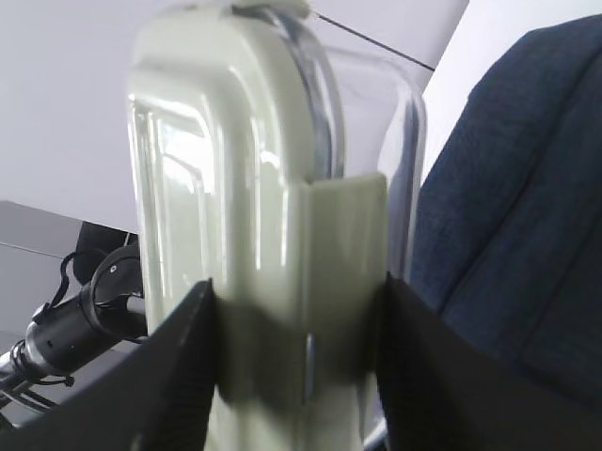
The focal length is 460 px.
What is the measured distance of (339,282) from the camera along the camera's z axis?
0.097 m

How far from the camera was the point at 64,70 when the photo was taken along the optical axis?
0.697m

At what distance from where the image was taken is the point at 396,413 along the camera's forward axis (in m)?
0.098

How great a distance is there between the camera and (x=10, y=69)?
0.697 meters

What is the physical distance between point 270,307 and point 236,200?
0.024 metres

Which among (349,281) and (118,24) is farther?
(118,24)

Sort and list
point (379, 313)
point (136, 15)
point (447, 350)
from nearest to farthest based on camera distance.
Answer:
point (447, 350) → point (379, 313) → point (136, 15)

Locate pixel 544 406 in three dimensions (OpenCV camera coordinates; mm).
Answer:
(36, 29, 69)

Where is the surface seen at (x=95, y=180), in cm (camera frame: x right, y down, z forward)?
(-35.8, -4.8, 79.9)

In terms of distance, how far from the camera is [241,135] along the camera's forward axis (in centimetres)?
9.4

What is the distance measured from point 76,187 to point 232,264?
80.1cm

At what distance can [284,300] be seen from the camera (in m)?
0.095

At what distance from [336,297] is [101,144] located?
0.756 meters

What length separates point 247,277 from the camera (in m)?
0.101

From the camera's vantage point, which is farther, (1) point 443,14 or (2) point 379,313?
(1) point 443,14

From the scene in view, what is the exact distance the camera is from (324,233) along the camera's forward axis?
92 millimetres

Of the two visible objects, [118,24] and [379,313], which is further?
[118,24]

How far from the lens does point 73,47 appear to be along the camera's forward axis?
67.9cm

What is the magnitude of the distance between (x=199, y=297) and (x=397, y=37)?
2.264 feet

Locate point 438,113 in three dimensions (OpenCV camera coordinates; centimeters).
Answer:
(20.1, -14.2, 68.7)

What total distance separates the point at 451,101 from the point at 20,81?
644 millimetres

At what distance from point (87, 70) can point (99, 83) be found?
23 millimetres

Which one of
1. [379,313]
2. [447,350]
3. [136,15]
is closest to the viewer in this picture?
[447,350]
